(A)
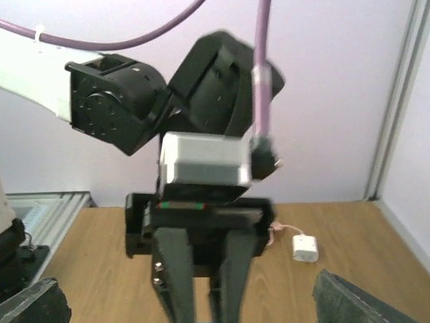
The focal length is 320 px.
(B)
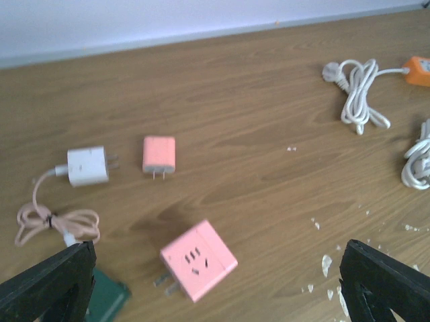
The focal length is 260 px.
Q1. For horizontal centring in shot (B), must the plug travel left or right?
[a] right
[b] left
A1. a

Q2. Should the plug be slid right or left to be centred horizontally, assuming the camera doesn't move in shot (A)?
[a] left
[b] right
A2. a

